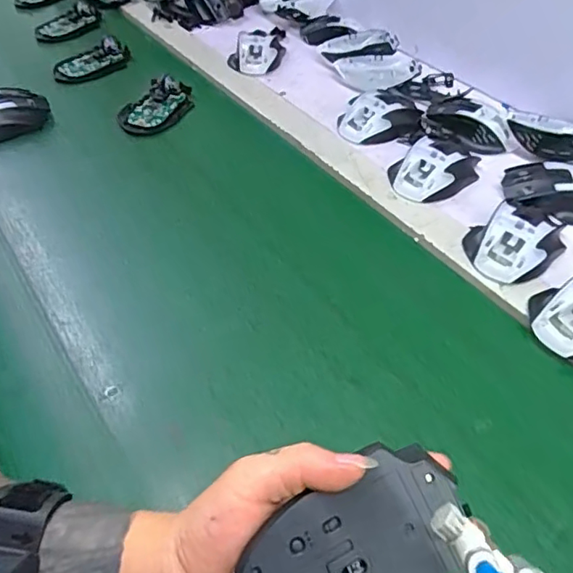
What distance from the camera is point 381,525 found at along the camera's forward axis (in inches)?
10.44

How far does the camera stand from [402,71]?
2.381ft

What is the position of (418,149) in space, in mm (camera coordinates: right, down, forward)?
(145, -152, 592)

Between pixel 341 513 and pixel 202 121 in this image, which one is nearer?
pixel 341 513

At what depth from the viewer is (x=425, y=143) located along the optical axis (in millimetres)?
596

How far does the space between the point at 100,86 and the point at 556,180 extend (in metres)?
0.593

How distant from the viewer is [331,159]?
0.624 metres

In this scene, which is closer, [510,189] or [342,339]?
[342,339]

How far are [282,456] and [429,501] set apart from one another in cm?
7.3

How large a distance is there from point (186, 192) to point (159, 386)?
9.23 inches

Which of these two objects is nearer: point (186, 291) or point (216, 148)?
point (186, 291)

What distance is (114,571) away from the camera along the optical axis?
27.6 cm

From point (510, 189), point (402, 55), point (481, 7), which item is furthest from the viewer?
point (481, 7)

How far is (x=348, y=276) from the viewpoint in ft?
1.686

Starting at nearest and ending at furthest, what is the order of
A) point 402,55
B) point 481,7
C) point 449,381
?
point 449,381, point 402,55, point 481,7

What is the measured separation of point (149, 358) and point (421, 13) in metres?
0.842

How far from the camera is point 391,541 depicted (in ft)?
0.869

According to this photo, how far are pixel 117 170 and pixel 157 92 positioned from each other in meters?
0.148

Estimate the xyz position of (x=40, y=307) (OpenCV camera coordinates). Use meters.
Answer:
(-0.212, 0.018, 0.468)

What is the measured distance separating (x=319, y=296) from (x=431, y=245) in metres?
0.130

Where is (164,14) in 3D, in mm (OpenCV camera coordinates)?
(-210, -467, 891)

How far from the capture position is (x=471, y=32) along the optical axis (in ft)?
3.131

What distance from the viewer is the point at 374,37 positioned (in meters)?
0.799
